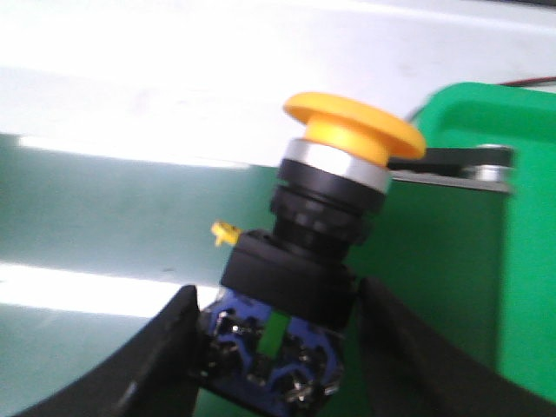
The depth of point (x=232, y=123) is 31 centimetres.
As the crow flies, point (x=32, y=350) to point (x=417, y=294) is 19 centimetres.
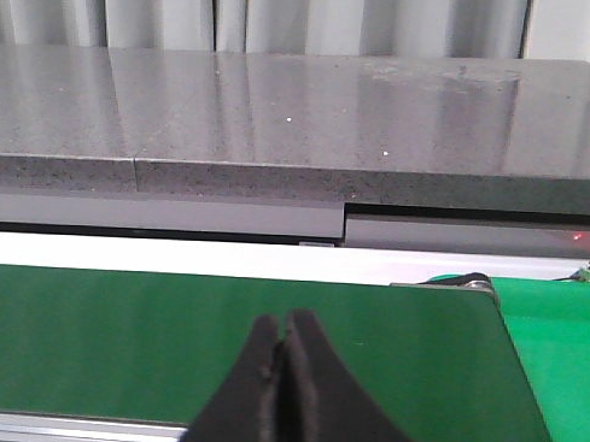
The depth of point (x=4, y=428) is 34 centimetres.
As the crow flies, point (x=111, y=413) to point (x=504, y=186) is 43 centimetres.
